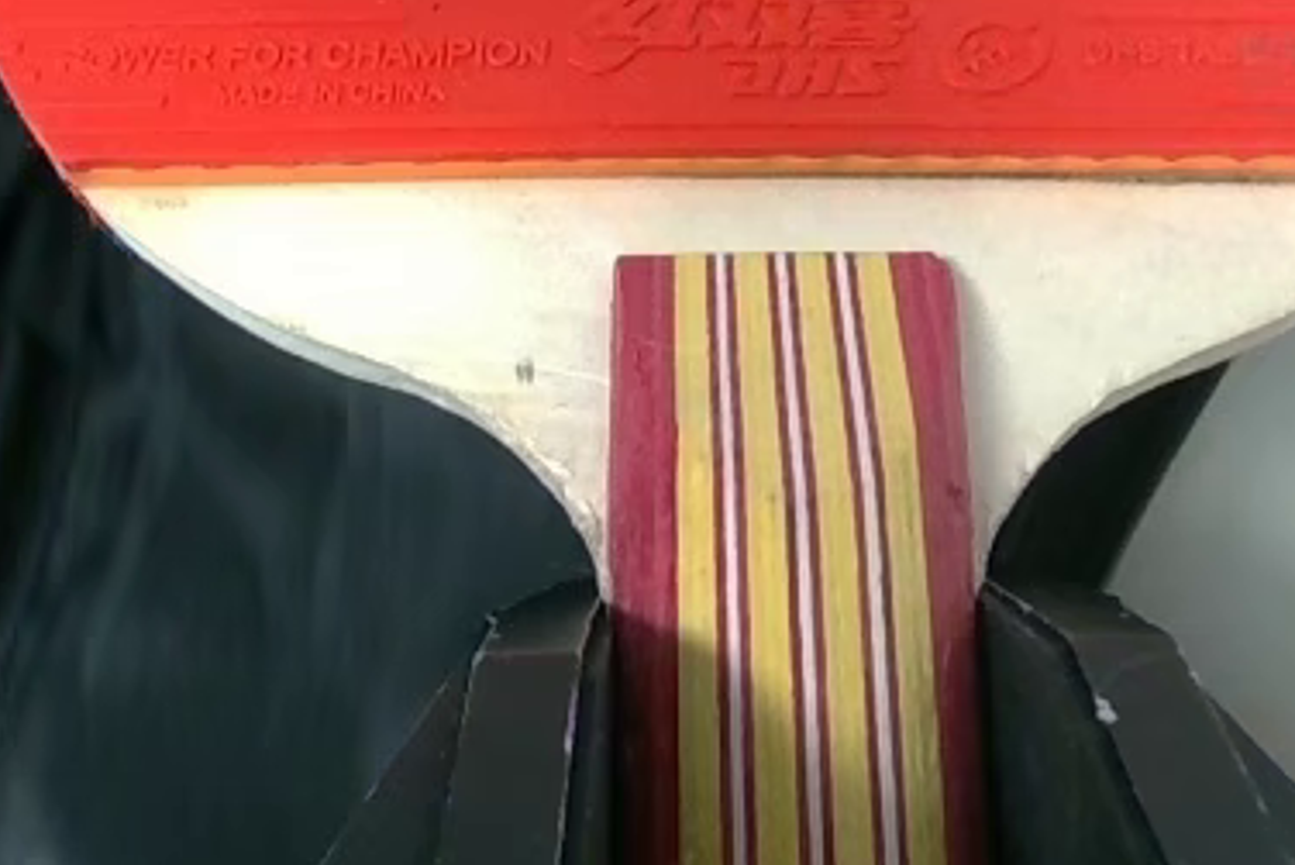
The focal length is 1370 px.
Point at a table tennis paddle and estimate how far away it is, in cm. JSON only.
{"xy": [755, 74], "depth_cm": 10.6}
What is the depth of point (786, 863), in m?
0.080
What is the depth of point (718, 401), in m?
0.093
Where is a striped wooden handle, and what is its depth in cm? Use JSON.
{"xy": [786, 429], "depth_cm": 9.1}
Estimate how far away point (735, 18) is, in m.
0.108
